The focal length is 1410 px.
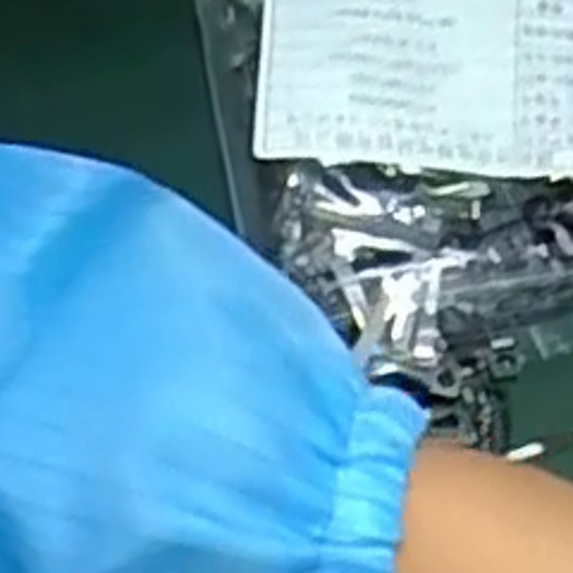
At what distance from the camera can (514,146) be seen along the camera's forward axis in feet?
0.977

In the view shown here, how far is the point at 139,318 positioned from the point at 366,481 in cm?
4.0

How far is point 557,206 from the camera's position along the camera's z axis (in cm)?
29.3

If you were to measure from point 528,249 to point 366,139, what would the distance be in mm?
41

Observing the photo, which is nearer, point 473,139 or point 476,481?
point 476,481

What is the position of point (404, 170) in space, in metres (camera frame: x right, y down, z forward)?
(0.025, -0.024, 0.295)

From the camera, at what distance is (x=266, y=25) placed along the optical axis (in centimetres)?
30.6

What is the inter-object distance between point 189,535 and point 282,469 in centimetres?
1.6

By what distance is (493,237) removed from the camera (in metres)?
0.288

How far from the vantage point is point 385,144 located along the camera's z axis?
29.6 centimetres

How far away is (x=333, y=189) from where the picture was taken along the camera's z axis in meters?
0.293

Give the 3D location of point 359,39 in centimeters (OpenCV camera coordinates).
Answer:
(1.6, -5.3, 30.4)

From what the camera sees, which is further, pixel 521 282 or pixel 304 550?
pixel 521 282

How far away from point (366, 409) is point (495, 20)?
0.134 m

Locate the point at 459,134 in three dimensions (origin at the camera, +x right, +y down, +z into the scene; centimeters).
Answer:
(3.6, -3.2, 29.7)

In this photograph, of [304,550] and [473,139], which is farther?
[473,139]

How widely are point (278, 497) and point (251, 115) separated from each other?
5.11 inches

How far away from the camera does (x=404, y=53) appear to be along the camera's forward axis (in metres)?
0.304

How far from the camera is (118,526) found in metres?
0.180

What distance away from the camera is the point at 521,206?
292 millimetres

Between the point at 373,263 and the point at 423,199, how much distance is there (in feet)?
0.061
